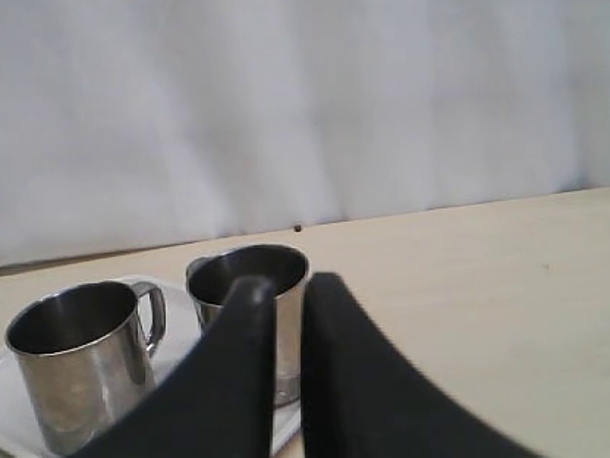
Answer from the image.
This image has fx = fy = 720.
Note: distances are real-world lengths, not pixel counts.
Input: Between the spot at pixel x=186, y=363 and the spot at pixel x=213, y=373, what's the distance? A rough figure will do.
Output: roughly 4 millimetres
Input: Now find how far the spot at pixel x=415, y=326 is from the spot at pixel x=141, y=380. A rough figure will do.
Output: I'd say 209 millimetres.
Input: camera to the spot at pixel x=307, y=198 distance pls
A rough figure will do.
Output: Depth: 722 millimetres.
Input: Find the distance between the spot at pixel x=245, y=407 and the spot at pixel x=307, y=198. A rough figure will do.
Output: Looks like 646 millimetres.
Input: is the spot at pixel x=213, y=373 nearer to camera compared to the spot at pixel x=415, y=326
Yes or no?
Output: yes
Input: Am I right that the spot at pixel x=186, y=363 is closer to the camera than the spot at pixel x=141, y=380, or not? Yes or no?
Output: yes
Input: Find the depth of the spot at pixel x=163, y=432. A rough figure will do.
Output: It's roughly 71 millimetres from the lens.
